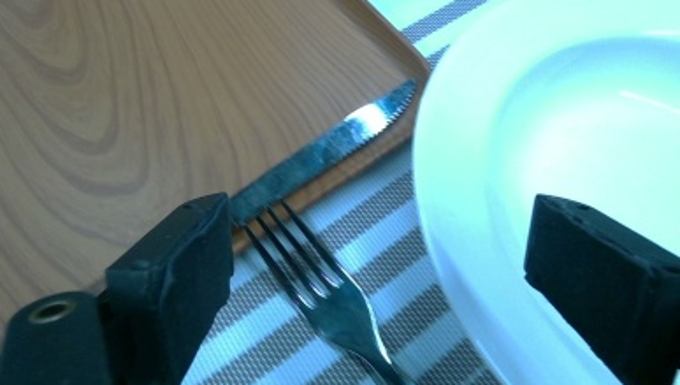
Q: How much is the distance from the surface at (x=614, y=166) to the surface at (x=130, y=319)? Give it in centimeters. Digits only.
A: 19.0
Q: i need the depth for the surface at (x=130, y=319)
Give it in centimeters. Digits only.
A: 6.4
Q: Tell me whether the surface at (x=83, y=46) is closer to the camera than the surface at (x=614, y=166). True or false?
A: False
Q: Which has the lower depth value, the surface at (x=447, y=145) or the surface at (x=621, y=146)?
A: surface at (x=447, y=145)
Q: What depth does the camera see the surface at (x=273, y=108) at? Give it in centimeters. Digits only.
A: 18.2
